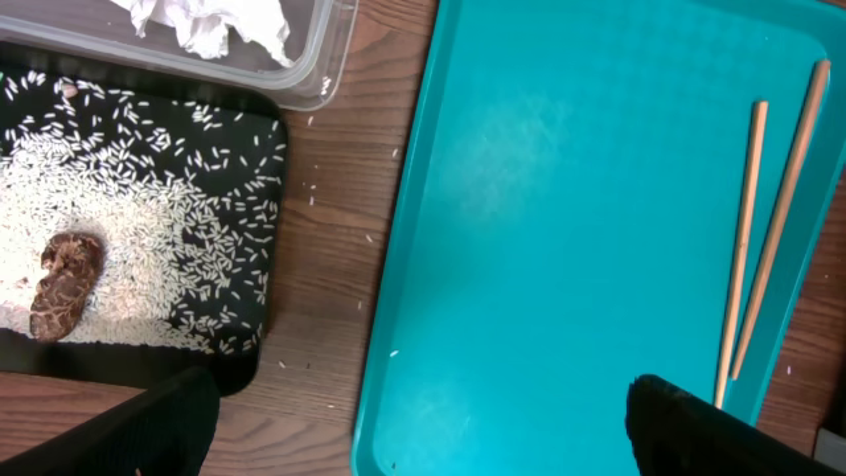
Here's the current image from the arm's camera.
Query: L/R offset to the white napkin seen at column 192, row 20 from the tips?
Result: 13.1 centimeters left.
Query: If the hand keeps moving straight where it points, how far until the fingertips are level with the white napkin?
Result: 20.0 centimeters.
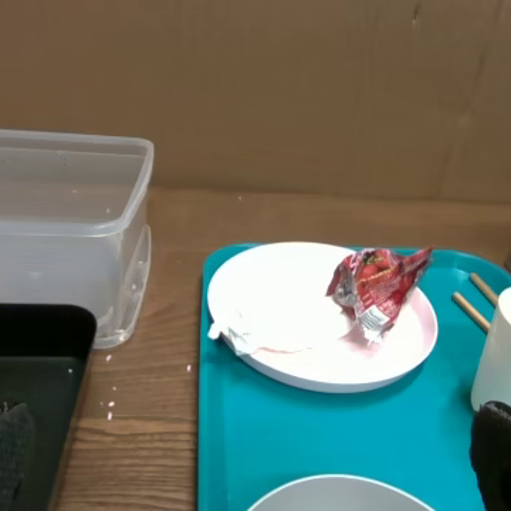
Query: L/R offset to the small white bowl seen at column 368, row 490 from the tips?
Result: 5.4 centimeters right.
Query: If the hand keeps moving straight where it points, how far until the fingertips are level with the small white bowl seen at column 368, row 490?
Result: 7.3 centimeters.
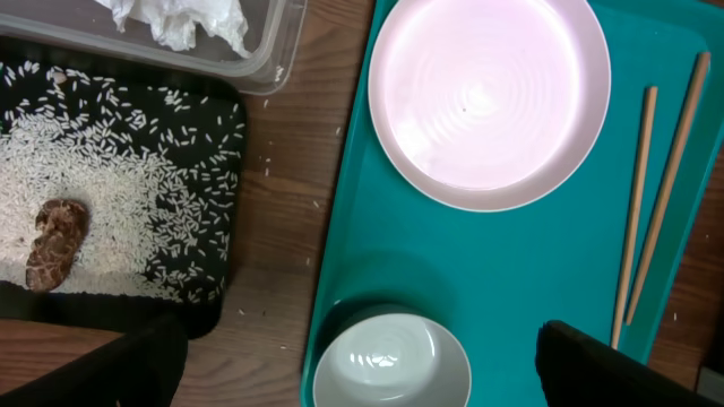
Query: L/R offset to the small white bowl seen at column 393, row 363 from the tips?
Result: 2.7 centimeters right.
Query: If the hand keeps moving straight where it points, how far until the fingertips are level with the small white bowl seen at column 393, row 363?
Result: 15.7 centimeters.
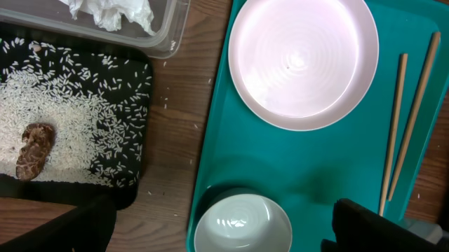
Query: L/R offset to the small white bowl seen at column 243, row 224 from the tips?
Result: 2.7 centimeters right.
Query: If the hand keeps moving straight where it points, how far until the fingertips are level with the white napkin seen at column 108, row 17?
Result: 20.0 centimeters.
